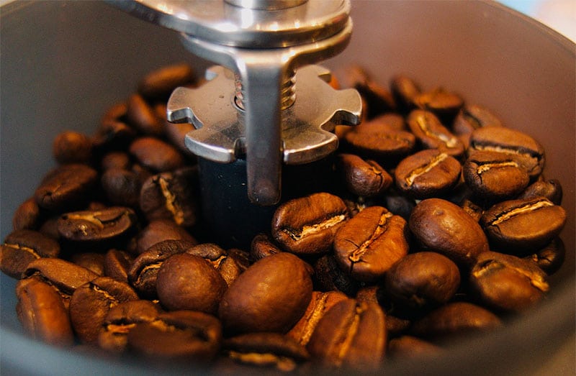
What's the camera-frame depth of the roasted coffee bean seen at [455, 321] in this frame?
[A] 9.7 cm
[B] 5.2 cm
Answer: [A]
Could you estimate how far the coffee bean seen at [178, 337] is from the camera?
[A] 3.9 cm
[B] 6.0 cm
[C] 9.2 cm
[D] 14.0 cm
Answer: [C]
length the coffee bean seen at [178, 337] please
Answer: 1.1 cm
